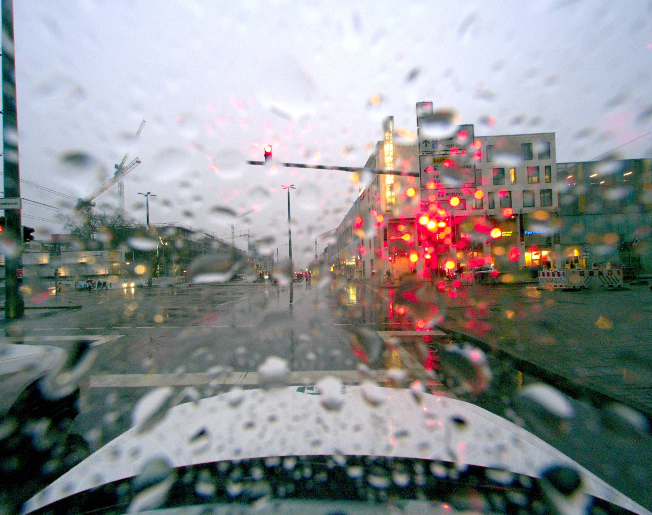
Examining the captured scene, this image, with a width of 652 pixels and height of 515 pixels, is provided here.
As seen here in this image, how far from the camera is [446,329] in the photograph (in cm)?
771

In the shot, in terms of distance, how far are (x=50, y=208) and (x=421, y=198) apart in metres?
13.9

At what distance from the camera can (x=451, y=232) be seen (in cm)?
4615

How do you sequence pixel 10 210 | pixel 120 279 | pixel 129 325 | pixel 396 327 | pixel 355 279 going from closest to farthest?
pixel 396 327, pixel 129 325, pixel 10 210, pixel 355 279, pixel 120 279

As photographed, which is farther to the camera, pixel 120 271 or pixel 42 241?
pixel 120 271

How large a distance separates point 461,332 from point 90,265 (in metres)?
80.8

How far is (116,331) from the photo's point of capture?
7.55m

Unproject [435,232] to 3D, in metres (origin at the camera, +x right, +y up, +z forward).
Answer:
(17.64, 3.97, 49.55)

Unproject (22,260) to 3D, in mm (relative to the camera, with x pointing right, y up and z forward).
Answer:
(-10989, -98, 10652)

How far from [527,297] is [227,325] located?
12.2 metres

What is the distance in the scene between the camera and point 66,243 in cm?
1154

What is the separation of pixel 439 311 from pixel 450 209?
39174 millimetres

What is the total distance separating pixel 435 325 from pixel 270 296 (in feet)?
110

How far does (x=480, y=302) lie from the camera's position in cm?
1163

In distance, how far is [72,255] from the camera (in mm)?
65770

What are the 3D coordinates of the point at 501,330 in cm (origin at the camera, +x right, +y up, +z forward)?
(397, -164, 690)

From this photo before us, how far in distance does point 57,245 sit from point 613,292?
25135mm

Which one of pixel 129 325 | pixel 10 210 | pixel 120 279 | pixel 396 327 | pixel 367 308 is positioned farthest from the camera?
pixel 120 279

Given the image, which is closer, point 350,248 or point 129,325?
point 129,325

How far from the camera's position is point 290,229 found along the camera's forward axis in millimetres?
46748

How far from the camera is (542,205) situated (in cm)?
4628

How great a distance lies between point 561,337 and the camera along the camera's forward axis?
6002 millimetres

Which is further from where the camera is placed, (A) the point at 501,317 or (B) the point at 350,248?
(B) the point at 350,248
